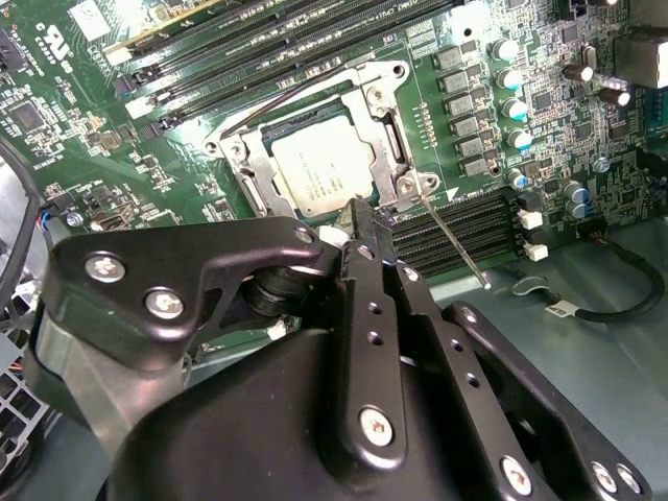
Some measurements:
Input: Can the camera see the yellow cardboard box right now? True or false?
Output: False
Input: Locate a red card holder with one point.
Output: The camera can't see the red card holder from here.
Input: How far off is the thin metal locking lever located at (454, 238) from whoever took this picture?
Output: It's roughly 21.9 centimetres from the lens.
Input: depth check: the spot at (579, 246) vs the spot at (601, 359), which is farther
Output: Probably the spot at (579, 246).
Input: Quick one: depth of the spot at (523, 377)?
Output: That's 9.9 centimetres.
